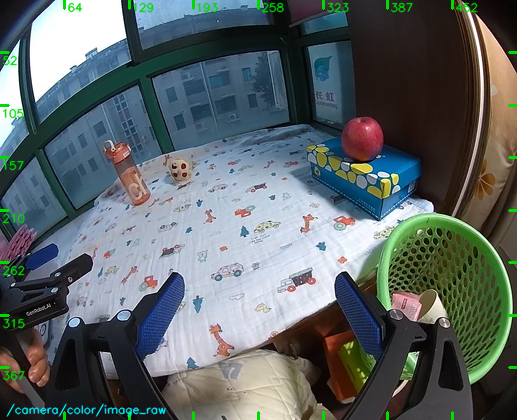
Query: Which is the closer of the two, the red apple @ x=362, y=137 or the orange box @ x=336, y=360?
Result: the red apple
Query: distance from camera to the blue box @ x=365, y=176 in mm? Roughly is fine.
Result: around 298 mm
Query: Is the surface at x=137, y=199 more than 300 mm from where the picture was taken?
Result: yep
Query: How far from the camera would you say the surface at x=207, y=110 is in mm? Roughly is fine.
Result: around 719 mm
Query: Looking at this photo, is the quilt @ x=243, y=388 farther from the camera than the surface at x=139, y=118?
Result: nope
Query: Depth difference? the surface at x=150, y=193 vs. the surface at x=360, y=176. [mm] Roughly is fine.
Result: around 303 mm
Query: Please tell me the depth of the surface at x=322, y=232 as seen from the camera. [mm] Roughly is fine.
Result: around 335 mm
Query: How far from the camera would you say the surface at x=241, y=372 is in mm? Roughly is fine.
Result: around 262 mm
